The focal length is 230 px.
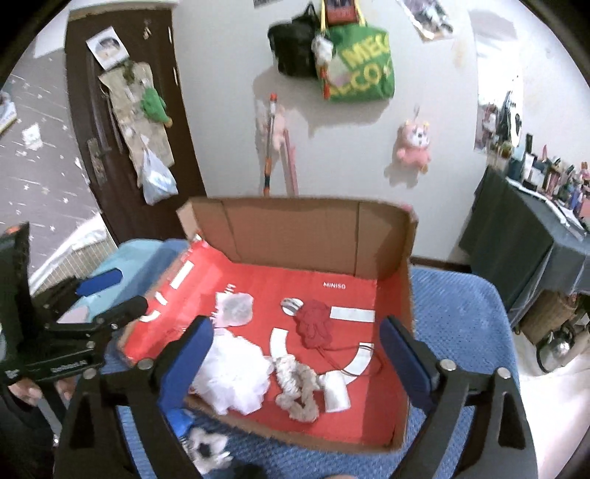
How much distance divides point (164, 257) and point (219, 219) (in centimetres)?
21.8

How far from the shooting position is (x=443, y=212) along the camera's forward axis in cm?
107.2

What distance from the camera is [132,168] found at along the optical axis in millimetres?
957

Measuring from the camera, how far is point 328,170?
1182mm

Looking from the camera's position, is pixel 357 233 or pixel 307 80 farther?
pixel 307 80

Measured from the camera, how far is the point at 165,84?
3.073 feet

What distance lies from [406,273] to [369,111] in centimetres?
98.0

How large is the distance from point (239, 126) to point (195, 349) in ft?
4.54

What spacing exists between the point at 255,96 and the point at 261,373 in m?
1.30

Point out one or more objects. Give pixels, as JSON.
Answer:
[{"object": "white mesh pouf", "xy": [230, 379]}, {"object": "red-lined cardboard box", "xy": [402, 280]}]

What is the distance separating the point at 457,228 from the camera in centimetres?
108.5

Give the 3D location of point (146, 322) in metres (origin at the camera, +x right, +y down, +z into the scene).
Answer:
(-0.227, 0.101, 0.279)

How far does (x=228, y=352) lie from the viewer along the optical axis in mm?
210

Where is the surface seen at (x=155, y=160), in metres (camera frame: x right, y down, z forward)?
(-0.771, -0.521, 0.986)

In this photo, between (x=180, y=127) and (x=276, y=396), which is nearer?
(x=276, y=396)

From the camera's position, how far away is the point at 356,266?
13.51 inches

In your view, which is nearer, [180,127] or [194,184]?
[180,127]

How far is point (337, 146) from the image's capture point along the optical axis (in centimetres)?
107.1
